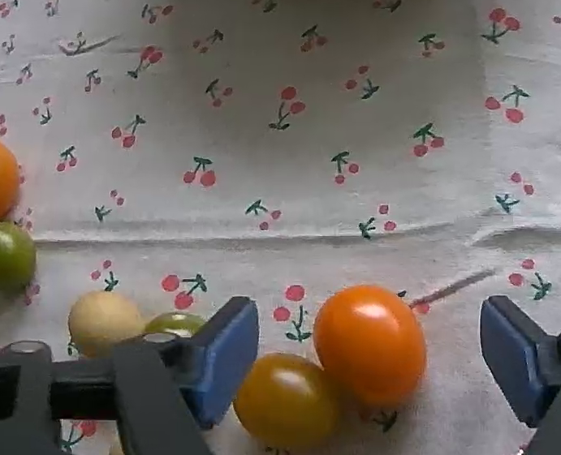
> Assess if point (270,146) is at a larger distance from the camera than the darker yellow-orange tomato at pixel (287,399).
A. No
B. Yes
B
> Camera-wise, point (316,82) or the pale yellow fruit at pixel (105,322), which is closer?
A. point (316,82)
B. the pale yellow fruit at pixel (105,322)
B
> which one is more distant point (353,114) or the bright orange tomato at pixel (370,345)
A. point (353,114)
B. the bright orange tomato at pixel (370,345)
A
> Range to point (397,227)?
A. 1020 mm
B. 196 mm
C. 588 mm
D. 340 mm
B
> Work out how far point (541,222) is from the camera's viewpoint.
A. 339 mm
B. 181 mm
B
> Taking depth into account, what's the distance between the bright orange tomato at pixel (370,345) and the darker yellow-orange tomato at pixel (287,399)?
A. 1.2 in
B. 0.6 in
A
